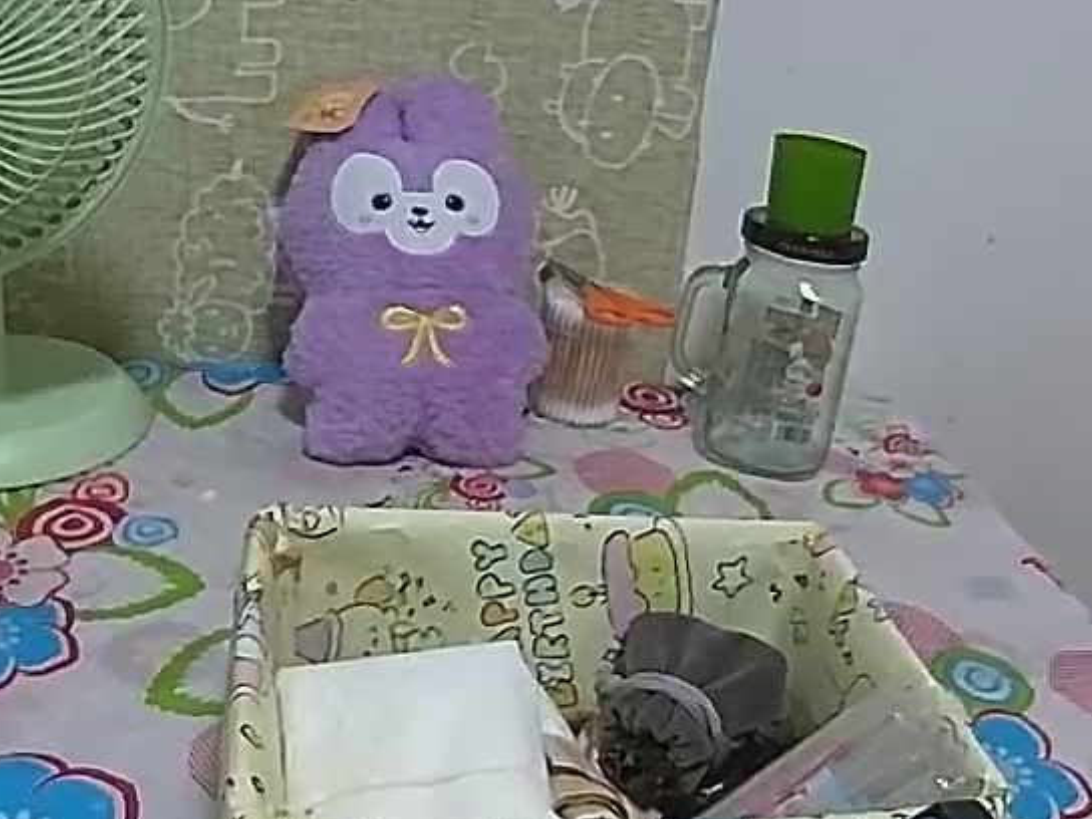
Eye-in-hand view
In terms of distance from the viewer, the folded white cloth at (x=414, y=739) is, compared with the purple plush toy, closer.
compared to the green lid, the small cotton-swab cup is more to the left in this shot.
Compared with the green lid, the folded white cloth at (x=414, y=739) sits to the left in the photo.
